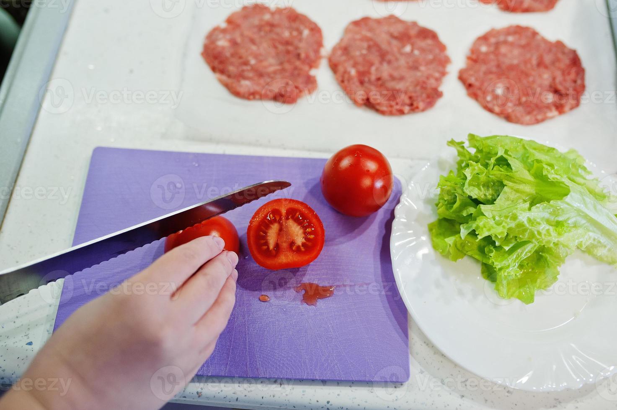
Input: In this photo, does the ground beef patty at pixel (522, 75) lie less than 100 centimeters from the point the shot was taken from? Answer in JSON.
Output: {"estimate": true}
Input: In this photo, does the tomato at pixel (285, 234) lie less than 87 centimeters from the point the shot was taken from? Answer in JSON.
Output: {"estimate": true}
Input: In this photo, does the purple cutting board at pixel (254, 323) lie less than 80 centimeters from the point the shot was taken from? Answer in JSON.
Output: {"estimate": true}
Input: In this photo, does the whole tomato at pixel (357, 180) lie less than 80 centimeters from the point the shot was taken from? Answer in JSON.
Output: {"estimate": true}
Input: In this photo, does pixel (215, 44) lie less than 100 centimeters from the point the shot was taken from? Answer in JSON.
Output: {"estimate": true}
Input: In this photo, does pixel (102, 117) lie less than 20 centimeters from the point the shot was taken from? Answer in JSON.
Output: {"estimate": false}
